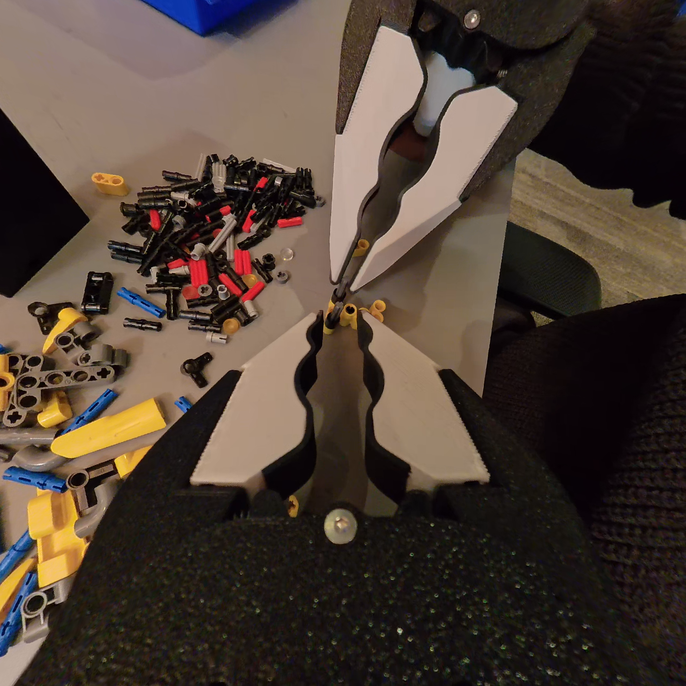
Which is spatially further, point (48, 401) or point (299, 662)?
point (48, 401)

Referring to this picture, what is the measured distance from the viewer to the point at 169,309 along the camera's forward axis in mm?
149

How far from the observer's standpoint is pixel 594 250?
1.42m

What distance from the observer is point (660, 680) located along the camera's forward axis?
9.4cm

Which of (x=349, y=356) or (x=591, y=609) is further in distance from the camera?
(x=349, y=356)

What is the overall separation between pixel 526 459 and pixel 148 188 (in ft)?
0.73

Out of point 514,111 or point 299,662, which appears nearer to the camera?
point 299,662

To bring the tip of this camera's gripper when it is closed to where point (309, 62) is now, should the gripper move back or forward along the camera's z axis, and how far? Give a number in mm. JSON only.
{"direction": "forward", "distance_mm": 98}

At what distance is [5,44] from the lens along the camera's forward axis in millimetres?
186

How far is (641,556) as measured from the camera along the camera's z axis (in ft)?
0.35

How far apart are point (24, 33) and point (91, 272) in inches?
7.76

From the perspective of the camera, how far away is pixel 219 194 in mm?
179

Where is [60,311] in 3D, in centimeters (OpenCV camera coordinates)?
(-13.4, -1.5, 13.7)

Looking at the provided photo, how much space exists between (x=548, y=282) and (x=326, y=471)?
0.32 metres

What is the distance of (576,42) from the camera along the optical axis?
110 millimetres

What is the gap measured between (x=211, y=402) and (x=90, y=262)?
13.4 centimetres

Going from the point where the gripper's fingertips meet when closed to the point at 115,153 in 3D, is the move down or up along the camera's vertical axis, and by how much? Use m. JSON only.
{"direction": "up", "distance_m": 0.104}

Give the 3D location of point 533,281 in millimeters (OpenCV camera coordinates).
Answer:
(206, -67, 312)

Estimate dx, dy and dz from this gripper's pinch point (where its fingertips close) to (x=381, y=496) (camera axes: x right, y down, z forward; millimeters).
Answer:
(20, 93, -5)

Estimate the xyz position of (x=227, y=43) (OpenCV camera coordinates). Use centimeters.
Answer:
(-9.4, -24.4, 23.5)

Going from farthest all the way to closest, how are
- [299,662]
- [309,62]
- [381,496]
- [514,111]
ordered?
[309,62], [381,496], [514,111], [299,662]

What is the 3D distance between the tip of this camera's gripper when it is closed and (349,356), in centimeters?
2.8

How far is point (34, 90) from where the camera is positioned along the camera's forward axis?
18.0 cm

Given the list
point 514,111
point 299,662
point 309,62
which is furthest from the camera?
point 309,62

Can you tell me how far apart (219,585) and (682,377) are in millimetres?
182

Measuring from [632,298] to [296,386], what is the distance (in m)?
1.90

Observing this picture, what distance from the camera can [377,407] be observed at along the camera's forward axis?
0.08m
